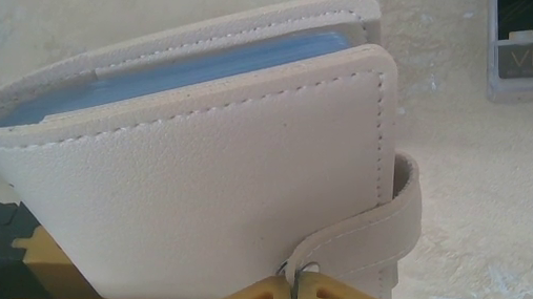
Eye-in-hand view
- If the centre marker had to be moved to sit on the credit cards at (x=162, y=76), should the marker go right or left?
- left
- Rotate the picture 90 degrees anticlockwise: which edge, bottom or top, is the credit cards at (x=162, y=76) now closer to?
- bottom
